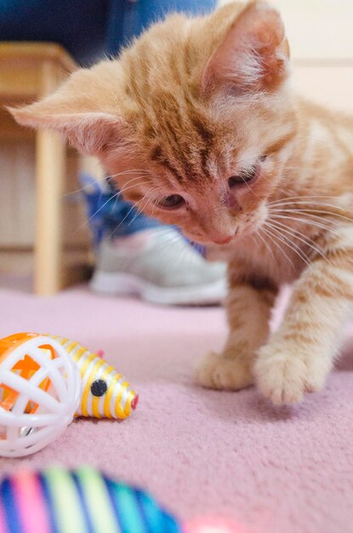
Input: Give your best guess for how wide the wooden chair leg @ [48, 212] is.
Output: Approximately 3.7cm.
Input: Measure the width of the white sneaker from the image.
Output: My estimate is 11.1cm.
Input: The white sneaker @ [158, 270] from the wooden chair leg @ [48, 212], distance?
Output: It's about 19.8cm.
